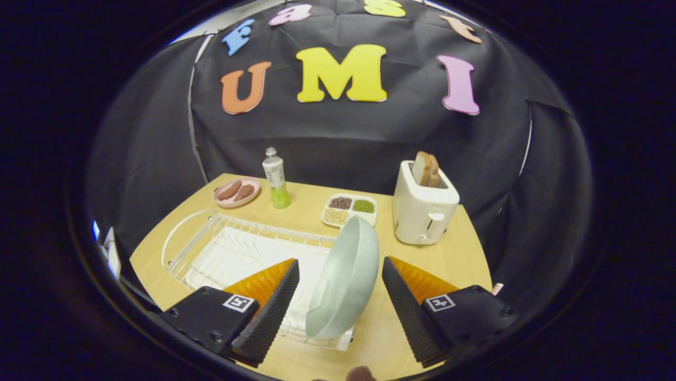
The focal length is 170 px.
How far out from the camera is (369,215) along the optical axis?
1.692ft

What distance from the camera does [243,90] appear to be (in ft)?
1.83

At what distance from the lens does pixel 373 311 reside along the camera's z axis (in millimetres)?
249

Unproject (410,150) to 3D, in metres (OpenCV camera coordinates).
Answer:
(0.272, -0.204, 0.626)

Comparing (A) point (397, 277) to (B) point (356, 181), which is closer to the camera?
(A) point (397, 277)

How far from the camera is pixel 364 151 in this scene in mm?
669

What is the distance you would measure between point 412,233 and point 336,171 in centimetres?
47.1

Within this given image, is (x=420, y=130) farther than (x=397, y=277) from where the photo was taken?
Yes

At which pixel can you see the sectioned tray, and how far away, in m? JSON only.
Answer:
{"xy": [349, 209], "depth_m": 0.547}

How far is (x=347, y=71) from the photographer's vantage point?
0.48 meters

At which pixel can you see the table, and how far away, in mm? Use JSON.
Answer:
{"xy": [454, 254], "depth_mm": 365}

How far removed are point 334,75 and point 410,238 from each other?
2.294 ft

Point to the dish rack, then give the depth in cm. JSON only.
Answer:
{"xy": [232, 251], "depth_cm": 36.5}

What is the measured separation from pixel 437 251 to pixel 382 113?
0.57 metres

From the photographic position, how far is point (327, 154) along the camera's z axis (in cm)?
70.8

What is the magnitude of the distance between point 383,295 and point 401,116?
2.147ft

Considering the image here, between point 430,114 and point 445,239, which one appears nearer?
point 445,239

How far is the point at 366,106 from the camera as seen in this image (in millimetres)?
562

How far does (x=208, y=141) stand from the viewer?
0.73 metres

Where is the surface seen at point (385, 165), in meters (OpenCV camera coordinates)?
(0.178, -0.138, 0.685)
